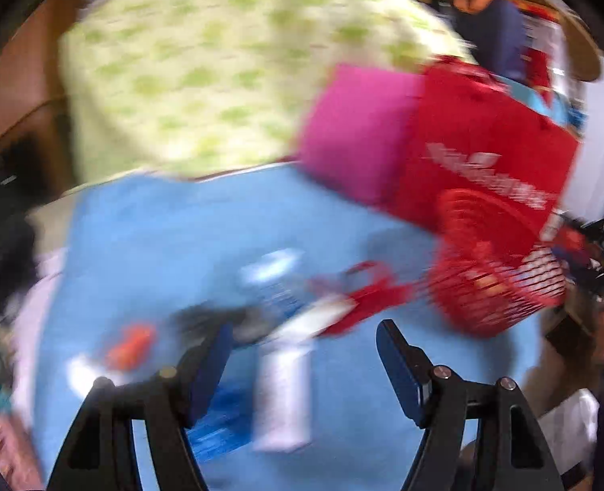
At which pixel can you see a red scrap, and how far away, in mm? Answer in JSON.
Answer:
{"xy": [364, 301], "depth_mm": 280}

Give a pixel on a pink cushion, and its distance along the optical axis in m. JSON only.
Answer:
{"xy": [356, 133], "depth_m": 0.502}

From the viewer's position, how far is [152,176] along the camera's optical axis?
1.878 feet

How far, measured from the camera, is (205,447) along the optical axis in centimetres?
14.9

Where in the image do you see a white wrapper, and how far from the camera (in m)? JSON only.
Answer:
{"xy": [283, 397], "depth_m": 0.212}

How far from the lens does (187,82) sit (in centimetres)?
70.1

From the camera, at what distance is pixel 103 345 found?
250 mm

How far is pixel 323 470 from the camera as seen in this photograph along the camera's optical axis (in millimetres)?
162

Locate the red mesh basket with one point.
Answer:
[500,265]

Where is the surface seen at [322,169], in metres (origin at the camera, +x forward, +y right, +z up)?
(0.619, 0.054, 0.197)

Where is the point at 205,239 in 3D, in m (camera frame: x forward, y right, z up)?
(0.447, -0.186, 0.012)

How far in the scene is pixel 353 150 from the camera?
1.694 feet

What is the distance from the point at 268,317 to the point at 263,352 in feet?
0.17

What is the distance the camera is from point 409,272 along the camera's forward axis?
0.39 metres

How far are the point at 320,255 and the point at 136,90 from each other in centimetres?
89.7

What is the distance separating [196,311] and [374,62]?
2.573 feet

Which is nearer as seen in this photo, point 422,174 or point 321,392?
point 321,392

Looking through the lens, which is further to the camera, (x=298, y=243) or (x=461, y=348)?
(x=298, y=243)

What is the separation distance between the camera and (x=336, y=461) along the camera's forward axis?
17.0 centimetres

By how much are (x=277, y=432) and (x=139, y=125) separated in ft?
2.99

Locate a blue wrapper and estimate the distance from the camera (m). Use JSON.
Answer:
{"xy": [223, 417], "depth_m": 0.172}

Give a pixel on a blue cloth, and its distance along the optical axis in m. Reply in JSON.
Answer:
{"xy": [175, 241], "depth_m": 0.443}

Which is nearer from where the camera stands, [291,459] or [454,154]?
[291,459]
